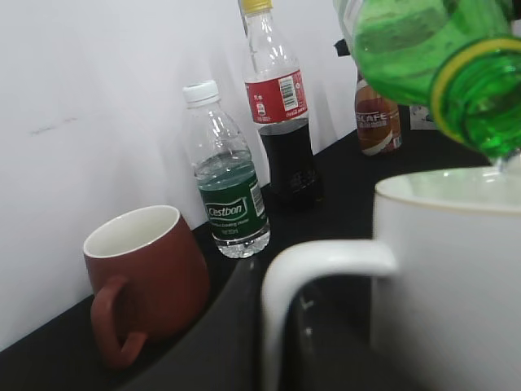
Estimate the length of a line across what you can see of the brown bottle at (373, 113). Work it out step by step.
Actual span ≈ 5.0 cm
Endpoints: (356, 115), (398, 111)
Span in pixels = √((398 - 356)² + (115 - 111)²) = 42 px
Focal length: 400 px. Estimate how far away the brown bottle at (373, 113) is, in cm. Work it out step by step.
Distance = focal length × actual span / span in pixels = 400 × 5.0 / 42 = 47.6 cm
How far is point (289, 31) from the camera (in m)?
0.524
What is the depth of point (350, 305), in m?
0.276
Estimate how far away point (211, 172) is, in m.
0.346
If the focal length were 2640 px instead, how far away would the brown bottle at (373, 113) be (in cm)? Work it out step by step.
Distance = focal length × actual span / span in pixels = 2640 × 5.0 / 42 = 314.3 cm
